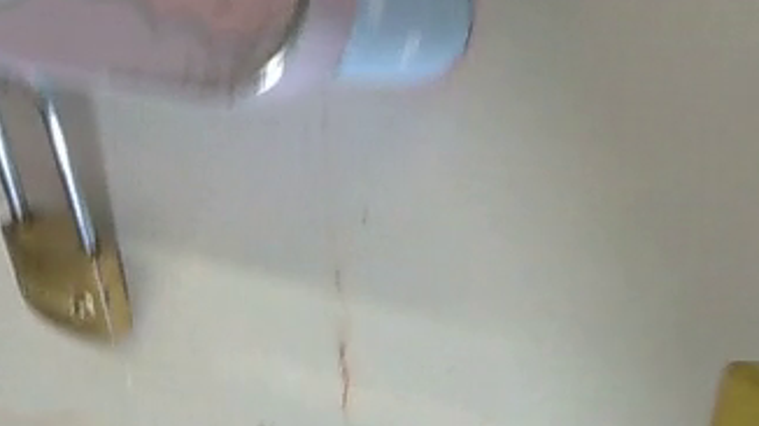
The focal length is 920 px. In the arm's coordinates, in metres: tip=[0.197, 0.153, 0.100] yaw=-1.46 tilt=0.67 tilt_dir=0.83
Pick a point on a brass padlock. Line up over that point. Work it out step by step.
Brass padlock: at (68, 268)
Going straight down, the gripper lands at: (547, 264)
Error right in the picture: about -0.103 m
Error up in the picture: about -0.008 m
Picture right, in the arm's axes = (cos(yaw), sin(yaw)) = (cos(-1.46), sin(-1.46)) = (0.111, -0.994)
Picture up, in the arm's axes = (-sin(yaw), cos(yaw)) = (0.994, 0.111)
Move = error right * picture right + error up * picture up = -0.103 * (0.111, -0.994) + (-0.008) * (0.994, 0.111) = (-0.019, 0.101) m
Goal = tip + move = (0.197, 0.153) + (-0.019, 0.101) = (0.178, 0.254) m
Length of the move = sqrt((-0.019)^2 + 0.101^2) = 0.103 m
Lined up before the move (within 0.02 m)? 0.103 >= 0.02, so no
